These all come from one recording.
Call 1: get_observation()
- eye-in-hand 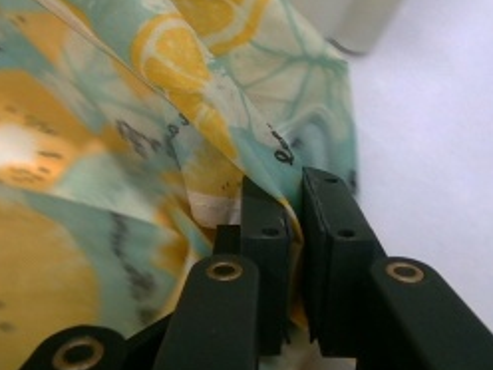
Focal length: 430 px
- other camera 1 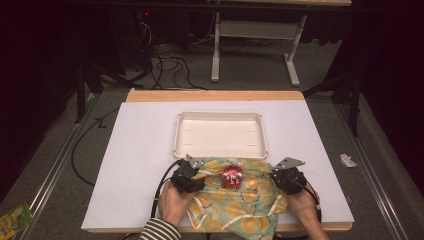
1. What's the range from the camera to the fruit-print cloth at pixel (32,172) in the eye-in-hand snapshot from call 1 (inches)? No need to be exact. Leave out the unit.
4
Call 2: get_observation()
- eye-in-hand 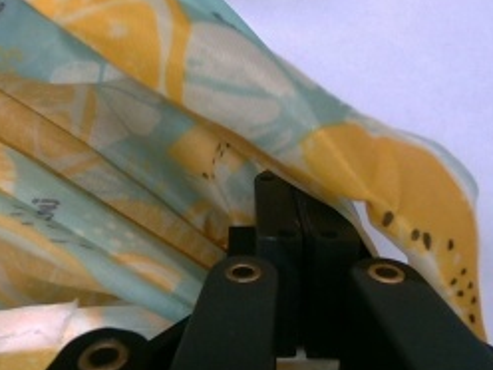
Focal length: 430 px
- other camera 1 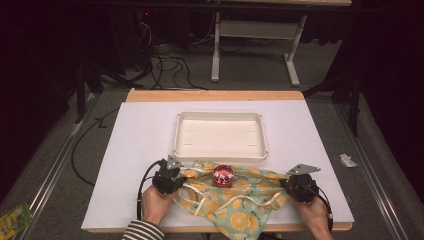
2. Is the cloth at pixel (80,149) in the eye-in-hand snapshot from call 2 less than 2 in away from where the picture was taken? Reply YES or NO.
NO
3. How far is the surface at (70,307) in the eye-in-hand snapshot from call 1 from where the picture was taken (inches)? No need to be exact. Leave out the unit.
3
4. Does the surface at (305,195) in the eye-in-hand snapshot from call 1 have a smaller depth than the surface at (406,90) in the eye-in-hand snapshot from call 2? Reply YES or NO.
YES
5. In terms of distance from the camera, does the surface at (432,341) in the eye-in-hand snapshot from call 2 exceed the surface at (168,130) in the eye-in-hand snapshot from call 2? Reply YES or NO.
NO
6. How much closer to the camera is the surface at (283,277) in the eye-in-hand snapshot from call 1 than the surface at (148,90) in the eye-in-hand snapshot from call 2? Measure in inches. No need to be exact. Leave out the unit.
1
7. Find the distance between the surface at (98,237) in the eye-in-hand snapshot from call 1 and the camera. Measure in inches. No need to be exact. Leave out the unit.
4
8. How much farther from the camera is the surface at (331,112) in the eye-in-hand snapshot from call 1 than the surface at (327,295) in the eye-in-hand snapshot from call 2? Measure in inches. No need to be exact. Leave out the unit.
1
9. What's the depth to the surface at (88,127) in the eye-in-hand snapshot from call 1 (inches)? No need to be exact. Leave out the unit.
4
